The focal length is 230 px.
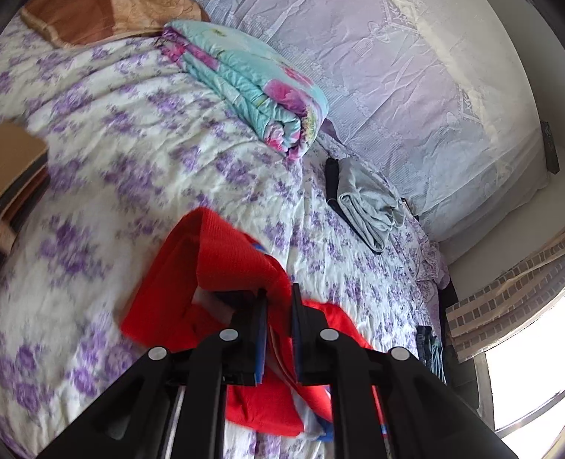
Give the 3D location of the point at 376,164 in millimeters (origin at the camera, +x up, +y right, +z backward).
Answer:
(254, 365, -814)

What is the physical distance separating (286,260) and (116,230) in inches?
8.46

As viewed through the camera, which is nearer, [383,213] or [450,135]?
[383,213]

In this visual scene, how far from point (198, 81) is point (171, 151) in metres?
0.24

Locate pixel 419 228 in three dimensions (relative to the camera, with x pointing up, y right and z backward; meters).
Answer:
(0.006, 0.613, -0.892)

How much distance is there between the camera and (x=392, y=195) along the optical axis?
2.095 feet

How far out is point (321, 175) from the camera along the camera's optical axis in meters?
0.61

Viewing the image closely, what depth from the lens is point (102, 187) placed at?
0.15 m

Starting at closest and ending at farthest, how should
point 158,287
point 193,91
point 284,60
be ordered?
1. point 158,287
2. point 193,91
3. point 284,60

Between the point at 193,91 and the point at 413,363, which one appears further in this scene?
the point at 193,91

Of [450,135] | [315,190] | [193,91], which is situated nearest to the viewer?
[193,91]

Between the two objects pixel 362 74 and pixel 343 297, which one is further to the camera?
pixel 362 74

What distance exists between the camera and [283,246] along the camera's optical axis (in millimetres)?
308

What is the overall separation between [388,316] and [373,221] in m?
0.24

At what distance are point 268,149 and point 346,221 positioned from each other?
0.28 metres

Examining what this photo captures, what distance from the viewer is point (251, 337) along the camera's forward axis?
79 mm

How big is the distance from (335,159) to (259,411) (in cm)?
68.3

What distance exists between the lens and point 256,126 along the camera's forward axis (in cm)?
41.2

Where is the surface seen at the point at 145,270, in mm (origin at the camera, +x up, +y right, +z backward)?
(-32, -108, -157)

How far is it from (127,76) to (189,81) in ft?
0.46

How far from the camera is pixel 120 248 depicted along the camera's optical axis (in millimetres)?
147

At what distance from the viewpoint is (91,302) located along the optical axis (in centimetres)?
10.8

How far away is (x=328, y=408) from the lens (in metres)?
0.16
